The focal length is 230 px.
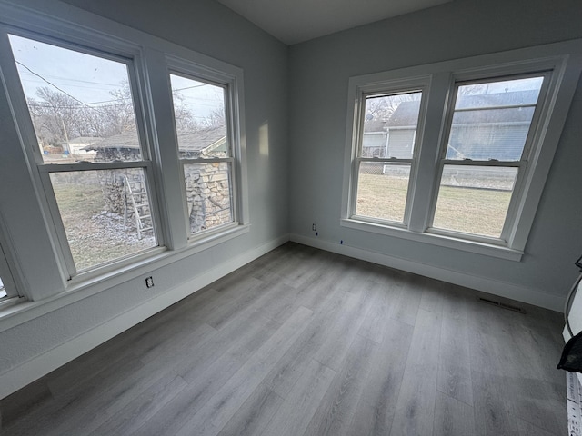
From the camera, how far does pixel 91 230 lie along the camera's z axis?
1688mm

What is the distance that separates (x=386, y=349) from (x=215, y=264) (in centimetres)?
186

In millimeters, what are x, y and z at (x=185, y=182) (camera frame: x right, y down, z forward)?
(-1014, -344, 2203)

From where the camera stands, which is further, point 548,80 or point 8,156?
point 548,80

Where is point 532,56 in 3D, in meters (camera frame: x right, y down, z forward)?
(1.97, -1.32, 1.88)

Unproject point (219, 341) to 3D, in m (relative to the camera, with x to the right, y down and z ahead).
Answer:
(-0.56, 0.97, 1.79)

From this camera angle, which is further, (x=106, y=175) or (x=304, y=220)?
(x=304, y=220)

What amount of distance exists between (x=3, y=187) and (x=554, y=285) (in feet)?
13.7

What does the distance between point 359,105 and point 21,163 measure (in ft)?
9.76

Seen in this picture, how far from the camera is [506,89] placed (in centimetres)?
209

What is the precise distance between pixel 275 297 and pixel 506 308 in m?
2.21

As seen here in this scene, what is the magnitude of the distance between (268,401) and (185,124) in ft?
7.44

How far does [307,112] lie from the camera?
3.12 meters

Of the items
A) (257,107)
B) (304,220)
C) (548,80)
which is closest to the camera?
(548,80)

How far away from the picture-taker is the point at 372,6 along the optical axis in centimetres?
218

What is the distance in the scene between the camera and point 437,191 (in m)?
2.52

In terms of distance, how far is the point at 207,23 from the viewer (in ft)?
6.91

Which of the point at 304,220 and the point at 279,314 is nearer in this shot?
the point at 279,314

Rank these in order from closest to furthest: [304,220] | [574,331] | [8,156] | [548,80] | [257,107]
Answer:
1. [8,156]
2. [574,331]
3. [548,80]
4. [257,107]
5. [304,220]

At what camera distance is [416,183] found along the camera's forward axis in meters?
2.56

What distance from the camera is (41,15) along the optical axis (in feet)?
4.26

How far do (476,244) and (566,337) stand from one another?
2.95ft

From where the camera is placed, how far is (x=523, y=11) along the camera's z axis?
1855 mm
